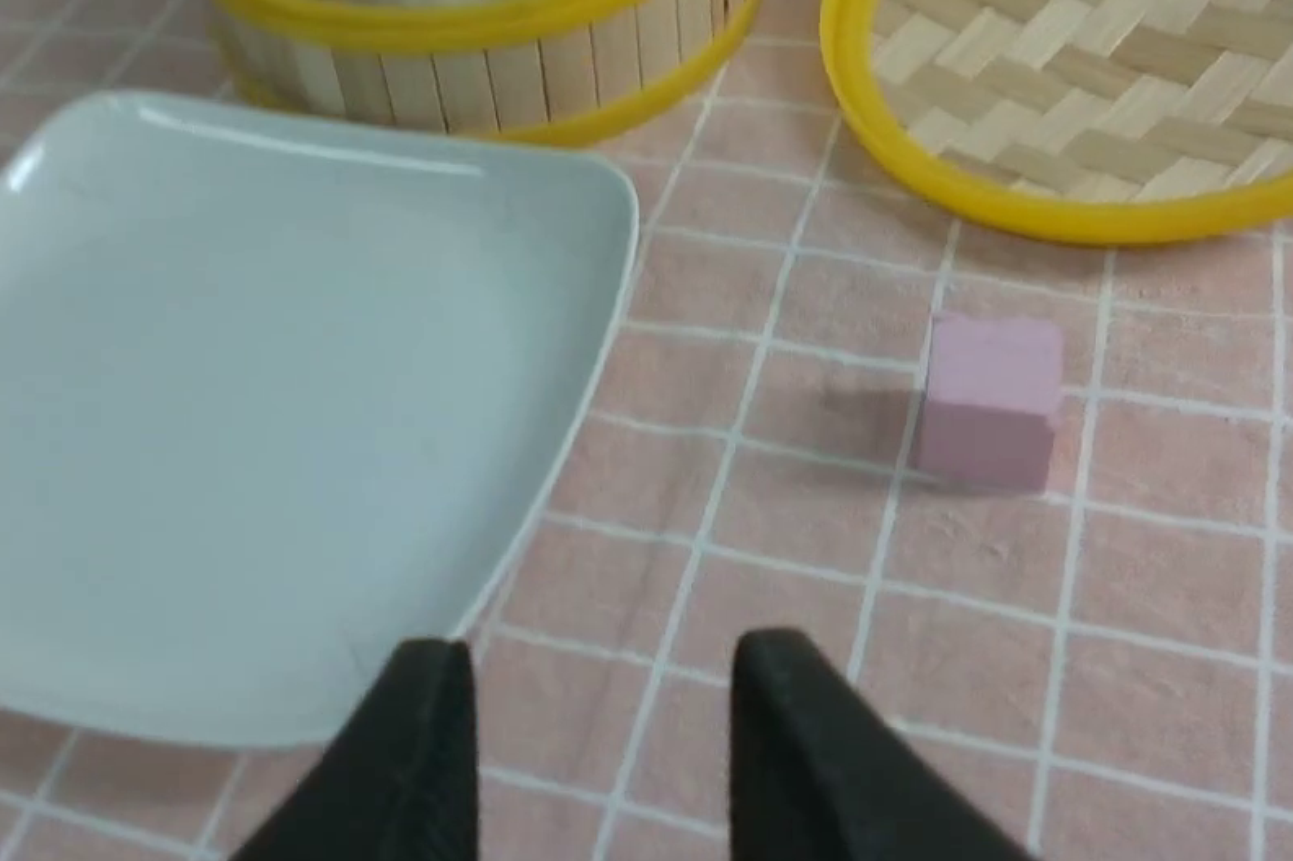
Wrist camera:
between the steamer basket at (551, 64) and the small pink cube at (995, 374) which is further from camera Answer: The steamer basket
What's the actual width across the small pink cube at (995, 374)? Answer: 34 mm
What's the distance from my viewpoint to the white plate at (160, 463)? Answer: 458 mm
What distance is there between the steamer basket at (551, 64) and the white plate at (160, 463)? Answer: 191 mm
